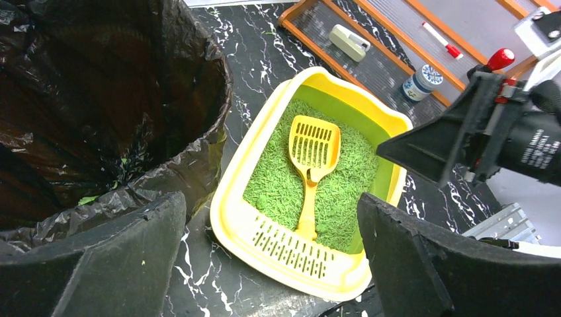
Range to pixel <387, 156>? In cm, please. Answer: 29.9 centimetres
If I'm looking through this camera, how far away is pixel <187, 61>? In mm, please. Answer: 282 millimetres
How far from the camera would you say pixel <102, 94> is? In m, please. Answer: 0.401 metres
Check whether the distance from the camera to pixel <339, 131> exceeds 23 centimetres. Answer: yes
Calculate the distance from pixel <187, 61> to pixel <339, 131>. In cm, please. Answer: 36.7 centimetres
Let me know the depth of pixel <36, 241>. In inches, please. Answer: 6.5 inches
